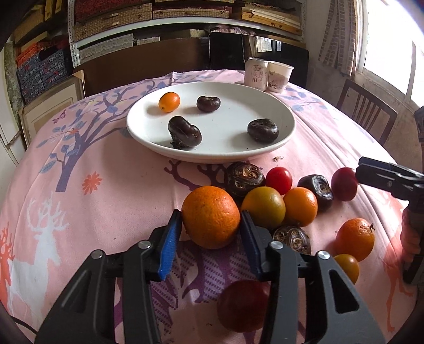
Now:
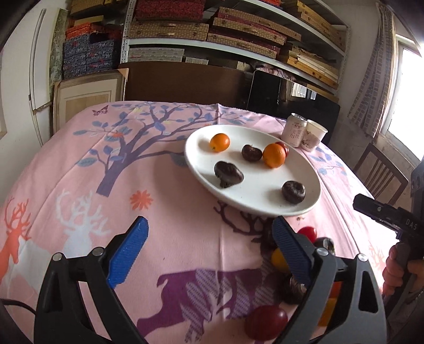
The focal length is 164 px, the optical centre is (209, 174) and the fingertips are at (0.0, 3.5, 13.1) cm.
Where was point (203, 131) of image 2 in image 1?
[150, 96]
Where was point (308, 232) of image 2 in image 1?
[279, 177]
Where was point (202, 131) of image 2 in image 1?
[149, 96]
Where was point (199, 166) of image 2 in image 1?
[146, 131]
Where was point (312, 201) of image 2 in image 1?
[286, 134]
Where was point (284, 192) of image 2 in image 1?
[251, 133]
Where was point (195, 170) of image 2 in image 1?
[139, 135]
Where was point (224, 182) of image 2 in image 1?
[177, 140]
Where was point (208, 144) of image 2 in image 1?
[157, 107]
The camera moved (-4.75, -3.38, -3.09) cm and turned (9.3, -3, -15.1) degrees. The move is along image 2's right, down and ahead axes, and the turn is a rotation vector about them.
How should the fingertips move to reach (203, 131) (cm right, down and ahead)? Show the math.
Same point in image 1: (150, 96)
Lens distortion: too large to triangulate
Estimated depth ≈ 31.7 cm
Right of the camera ≈ -1.3 cm
Down from the camera ≈ -8.5 cm
From the fingertips = (right, down, depth) - fingertips = (-1.3, -8.5, 31.7) - (0.0, 3.5, 13.1) = (-1.3, -12.0, 18.6) cm
Would closing now pinch that exact spot? no
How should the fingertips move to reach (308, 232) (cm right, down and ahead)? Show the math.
Same point in image 1: (279, 177)
Lens distortion: too large to triangulate
Estimated depth ≈ 17.2 cm
Right of the camera ≈ 12.7 cm
Down from the camera ≈ 7.5 cm
From the fingertips = (right, down, depth) - fingertips = (12.7, 7.5, 17.2) - (0.0, 3.5, 13.1) = (12.7, 4.0, 4.1) cm
Would closing now pinch that exact spot? no
